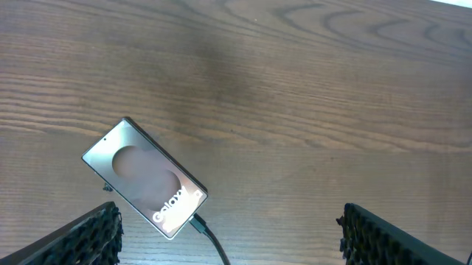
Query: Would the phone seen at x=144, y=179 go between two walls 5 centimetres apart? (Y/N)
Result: N
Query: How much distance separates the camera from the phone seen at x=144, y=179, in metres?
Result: 0.328 metres
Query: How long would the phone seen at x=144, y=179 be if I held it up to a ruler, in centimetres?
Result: 16.3 centimetres
